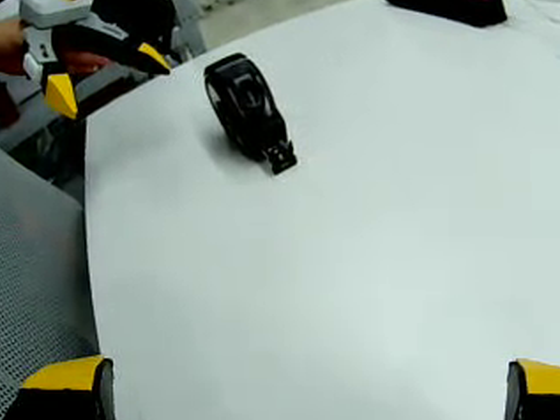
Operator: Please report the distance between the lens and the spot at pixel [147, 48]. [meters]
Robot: 0.363m.
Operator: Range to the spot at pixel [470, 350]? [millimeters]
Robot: 169mm.
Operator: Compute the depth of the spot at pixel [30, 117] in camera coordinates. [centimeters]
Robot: 95.8cm.
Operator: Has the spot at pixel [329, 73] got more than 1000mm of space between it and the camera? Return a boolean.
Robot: False
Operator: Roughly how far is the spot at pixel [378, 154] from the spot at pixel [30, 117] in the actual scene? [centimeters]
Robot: 111.5cm.
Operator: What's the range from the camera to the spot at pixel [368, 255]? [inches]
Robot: 9.0in.
